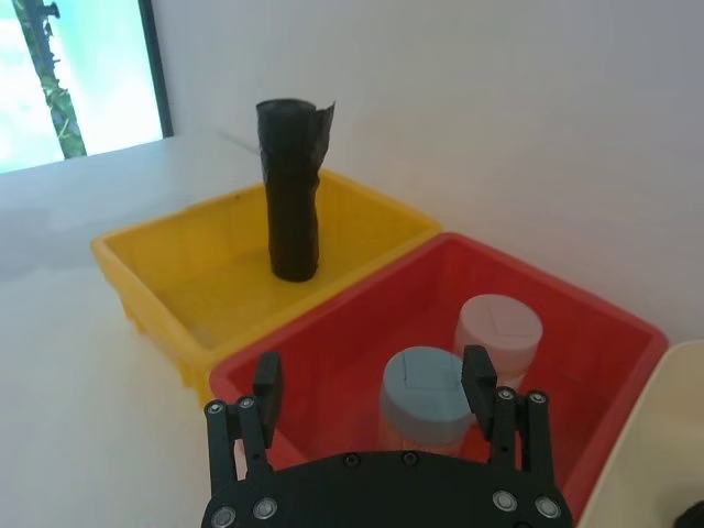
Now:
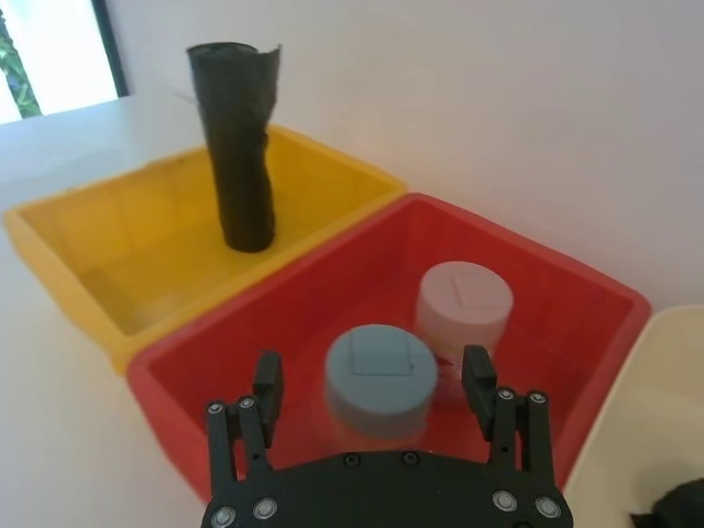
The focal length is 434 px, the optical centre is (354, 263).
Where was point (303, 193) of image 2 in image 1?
[342, 228]
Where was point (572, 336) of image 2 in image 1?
[595, 365]
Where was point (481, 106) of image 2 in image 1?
[509, 155]
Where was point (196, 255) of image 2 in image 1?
[247, 283]
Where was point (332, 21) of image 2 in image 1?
[373, 77]
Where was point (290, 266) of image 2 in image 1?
[342, 295]
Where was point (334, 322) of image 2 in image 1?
[376, 347]
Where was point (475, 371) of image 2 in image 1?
on the gripper
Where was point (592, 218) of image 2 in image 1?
[612, 258]
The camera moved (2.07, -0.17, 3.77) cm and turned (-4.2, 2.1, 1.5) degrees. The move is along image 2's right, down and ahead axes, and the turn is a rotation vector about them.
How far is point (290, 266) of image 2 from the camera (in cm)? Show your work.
Same point in image 1: (342, 295)
Lens distortion: small
With the camera's turn undone = (342, 295) rotated by (4.2, -2.1, -1.5) degrees = (327, 264)
Parallax in x = 327 − 290 = 37 px
Pixels from centre = 327 − 354 = -27 px
Depth = (focal length × move right − pixels from centre × move ahead) ÷ parallax = (434 × 2.07 − (-27) × 3.77) ÷ 37 = (898.38 − (-101.79)) ÷ 37 = 1000.17 ÷ 37 = 27.0 cm
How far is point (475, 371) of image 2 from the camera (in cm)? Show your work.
Same point in image 1: it moves with the camera, so can't triangulate
Depth by eye ≈ 15.7 cm
